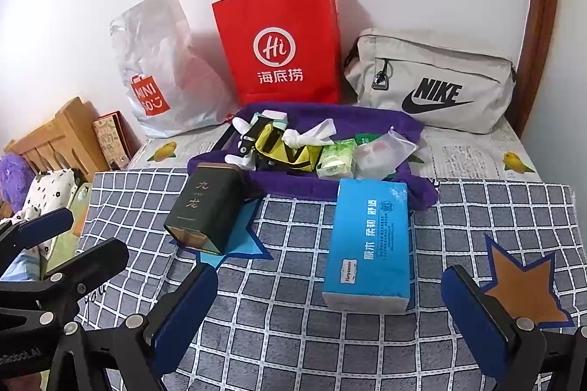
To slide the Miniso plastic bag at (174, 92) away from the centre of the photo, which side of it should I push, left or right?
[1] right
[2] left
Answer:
1
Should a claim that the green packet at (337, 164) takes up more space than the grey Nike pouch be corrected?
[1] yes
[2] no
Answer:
1
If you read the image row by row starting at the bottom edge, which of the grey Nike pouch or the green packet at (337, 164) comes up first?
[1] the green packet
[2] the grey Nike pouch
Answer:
1
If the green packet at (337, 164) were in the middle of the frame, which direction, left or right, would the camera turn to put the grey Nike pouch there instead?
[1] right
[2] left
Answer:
1
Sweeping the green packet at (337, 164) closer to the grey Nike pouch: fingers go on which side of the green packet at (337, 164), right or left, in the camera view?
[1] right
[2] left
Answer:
2
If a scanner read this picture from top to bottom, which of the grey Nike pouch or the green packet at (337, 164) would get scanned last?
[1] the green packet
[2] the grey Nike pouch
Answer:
1
